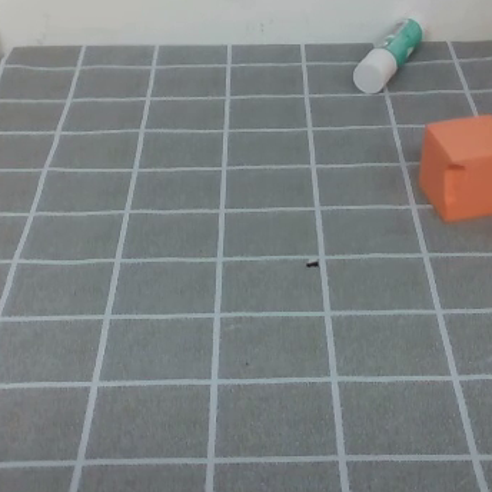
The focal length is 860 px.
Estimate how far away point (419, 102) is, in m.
0.52
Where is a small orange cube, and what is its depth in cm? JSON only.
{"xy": [471, 155], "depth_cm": 41.7}
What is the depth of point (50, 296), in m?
0.40
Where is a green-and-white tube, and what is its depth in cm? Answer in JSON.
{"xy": [378, 66], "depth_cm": 52.3}
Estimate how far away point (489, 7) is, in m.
0.57
